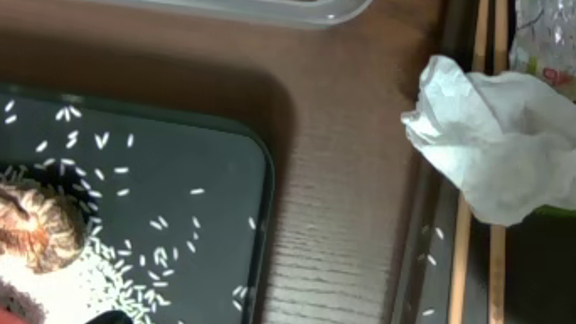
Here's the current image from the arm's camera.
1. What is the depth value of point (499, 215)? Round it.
Looks like 24 centimeters.
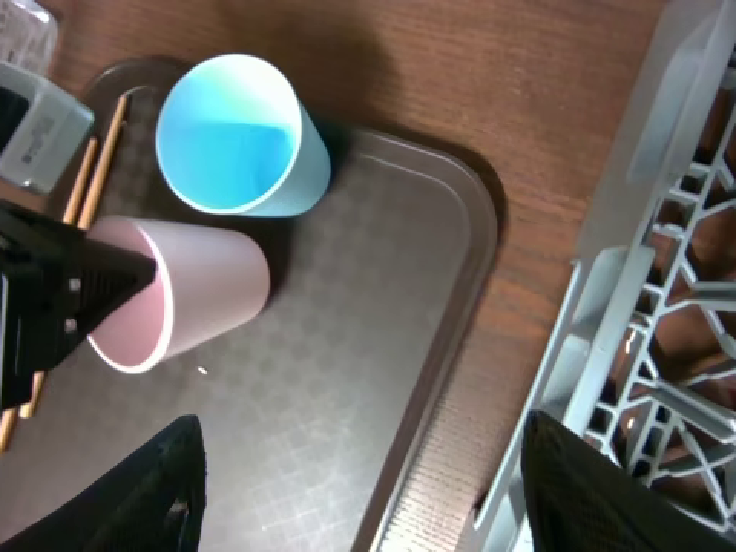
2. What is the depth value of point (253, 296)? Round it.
Looks like 30 centimeters.
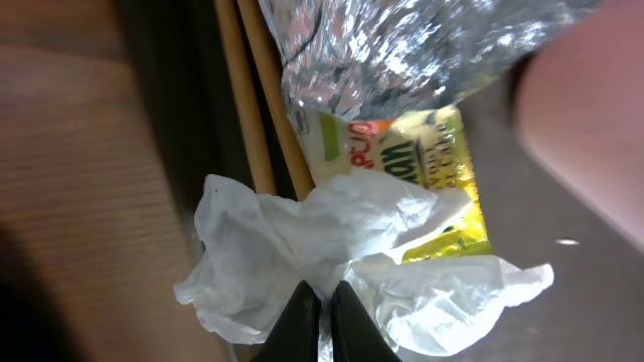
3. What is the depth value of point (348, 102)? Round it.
Looks like 9 centimeters.
